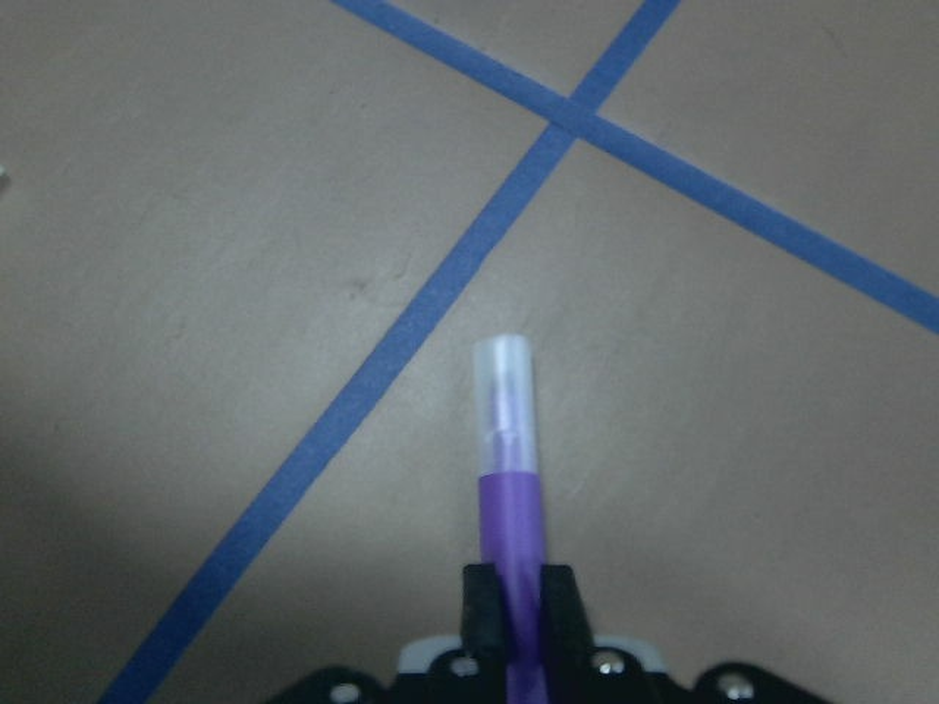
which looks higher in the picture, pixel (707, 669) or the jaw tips The jaw tips.
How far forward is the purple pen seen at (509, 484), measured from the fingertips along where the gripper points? 0.6 centimeters.
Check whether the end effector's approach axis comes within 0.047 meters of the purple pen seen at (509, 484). Yes.
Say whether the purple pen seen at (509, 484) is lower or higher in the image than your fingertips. Higher.
